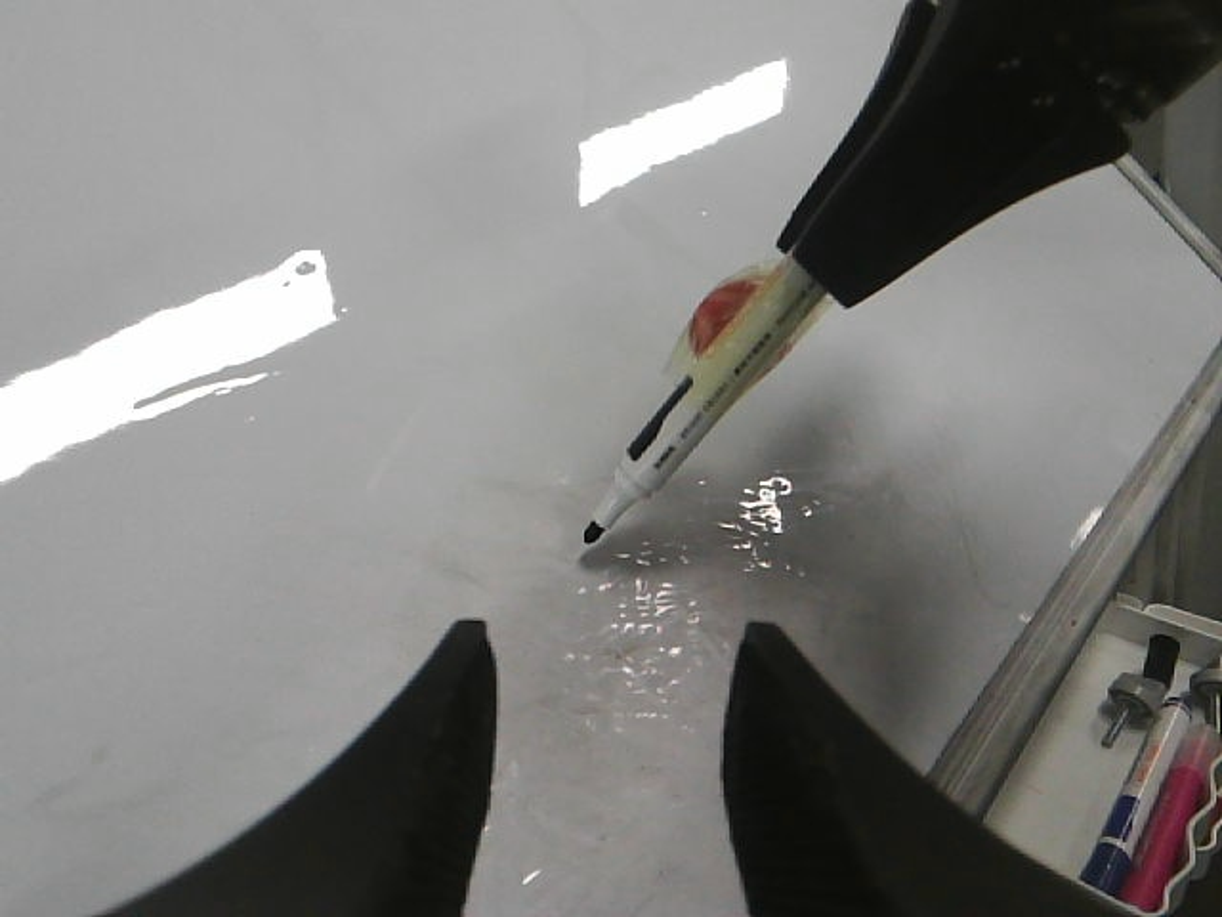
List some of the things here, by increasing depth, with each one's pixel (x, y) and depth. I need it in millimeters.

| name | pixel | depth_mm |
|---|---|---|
| blue and white pen | [1110, 864] | 438 |
| pink marker | [1161, 851] | 441 |
| white plastic tray | [1054, 803] | 481 |
| black plastic knob | [1163, 650] | 534 |

